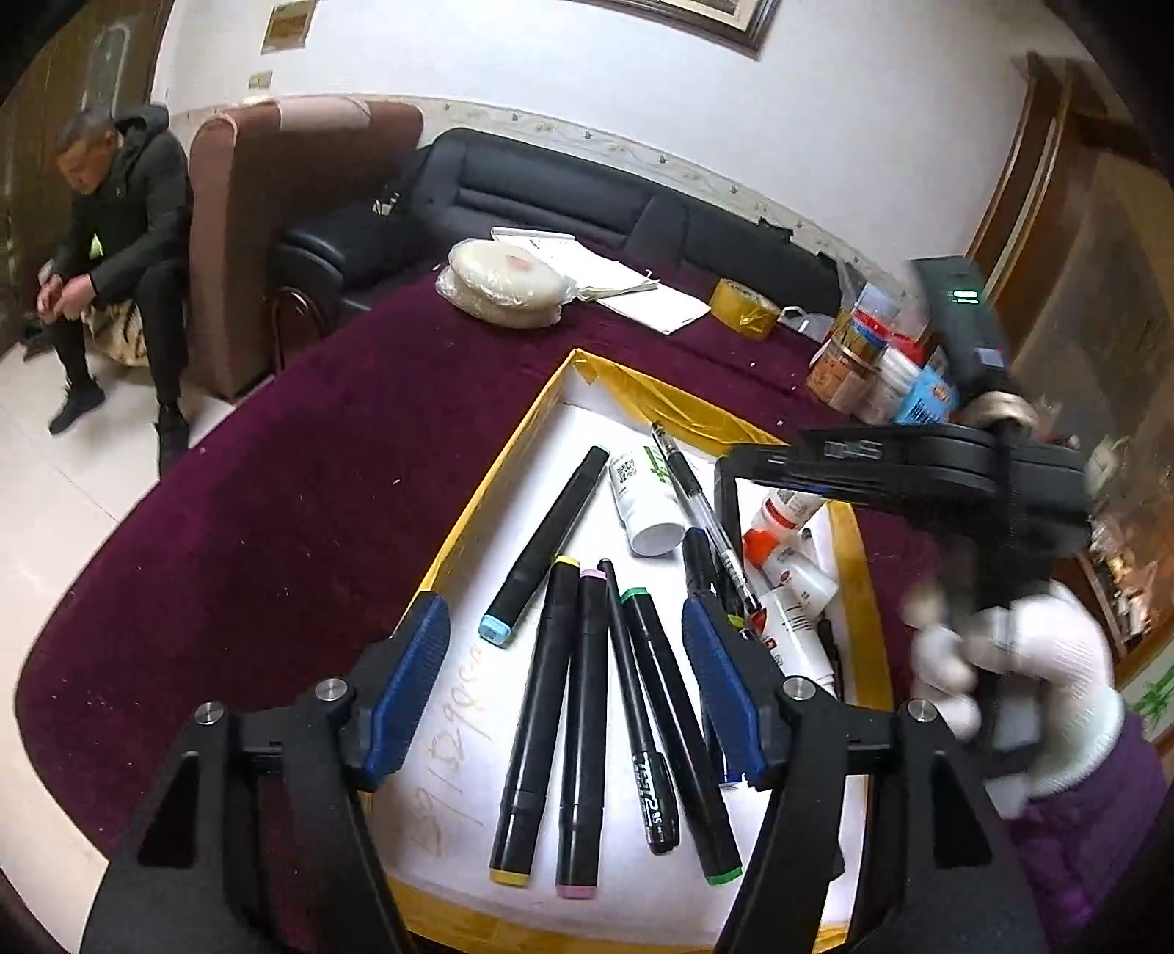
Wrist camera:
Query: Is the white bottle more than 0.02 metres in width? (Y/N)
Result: Y.
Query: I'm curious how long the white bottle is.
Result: Maybe 0.061 metres.
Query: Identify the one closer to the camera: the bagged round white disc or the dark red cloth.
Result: The dark red cloth is nearer the lens.
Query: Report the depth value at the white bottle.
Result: Somewhere near 0.233 metres.
